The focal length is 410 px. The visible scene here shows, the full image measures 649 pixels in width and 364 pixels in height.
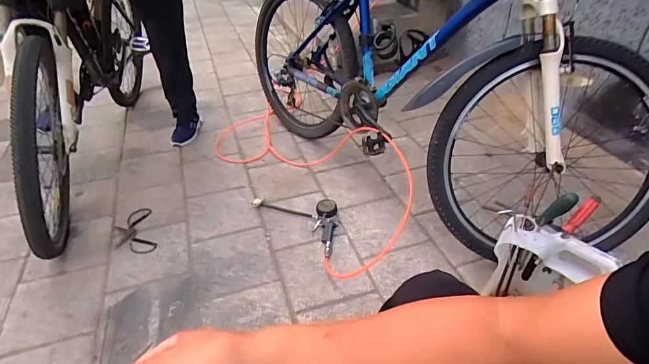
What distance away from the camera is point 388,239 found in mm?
1301

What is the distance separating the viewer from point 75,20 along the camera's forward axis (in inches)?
52.02

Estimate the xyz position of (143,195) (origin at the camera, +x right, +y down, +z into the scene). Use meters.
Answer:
(-0.662, 0.051, 1.480)

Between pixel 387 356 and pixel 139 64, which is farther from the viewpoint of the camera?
pixel 139 64

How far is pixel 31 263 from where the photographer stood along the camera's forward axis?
3.998 ft

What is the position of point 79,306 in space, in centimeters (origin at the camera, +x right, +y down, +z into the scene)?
(-67.5, 34.4, 111.5)

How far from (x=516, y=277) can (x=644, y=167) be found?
94.4cm

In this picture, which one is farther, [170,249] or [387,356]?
[170,249]

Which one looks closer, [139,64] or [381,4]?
[139,64]

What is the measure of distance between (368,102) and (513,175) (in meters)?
0.527

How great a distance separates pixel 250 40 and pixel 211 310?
197.9 cm

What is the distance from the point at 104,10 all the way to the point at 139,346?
4.240ft

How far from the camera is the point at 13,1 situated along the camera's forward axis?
1027mm

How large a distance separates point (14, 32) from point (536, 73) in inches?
53.90

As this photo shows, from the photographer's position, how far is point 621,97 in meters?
1.442

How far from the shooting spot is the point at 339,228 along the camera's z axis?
1357mm

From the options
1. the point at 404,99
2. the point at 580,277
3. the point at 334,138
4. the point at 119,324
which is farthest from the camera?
the point at 404,99

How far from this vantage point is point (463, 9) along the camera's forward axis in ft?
3.576

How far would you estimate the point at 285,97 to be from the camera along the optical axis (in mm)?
1983

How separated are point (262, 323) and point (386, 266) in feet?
1.287

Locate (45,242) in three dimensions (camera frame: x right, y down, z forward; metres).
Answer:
(-0.743, 0.161, 1.080)

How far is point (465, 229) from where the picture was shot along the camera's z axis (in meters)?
1.164

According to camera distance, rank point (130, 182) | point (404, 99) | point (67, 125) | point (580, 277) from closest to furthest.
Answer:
1. point (580, 277)
2. point (67, 125)
3. point (130, 182)
4. point (404, 99)
